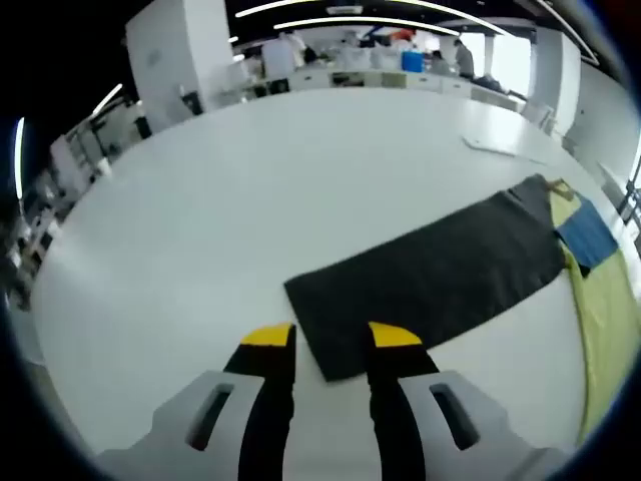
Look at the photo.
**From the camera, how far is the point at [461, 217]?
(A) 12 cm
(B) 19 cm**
B

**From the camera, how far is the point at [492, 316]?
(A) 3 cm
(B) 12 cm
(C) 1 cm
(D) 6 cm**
B

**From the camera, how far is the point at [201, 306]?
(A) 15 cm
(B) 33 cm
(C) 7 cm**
A

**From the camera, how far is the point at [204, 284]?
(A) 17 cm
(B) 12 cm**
A

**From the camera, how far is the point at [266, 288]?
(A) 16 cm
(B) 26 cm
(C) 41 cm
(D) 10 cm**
A

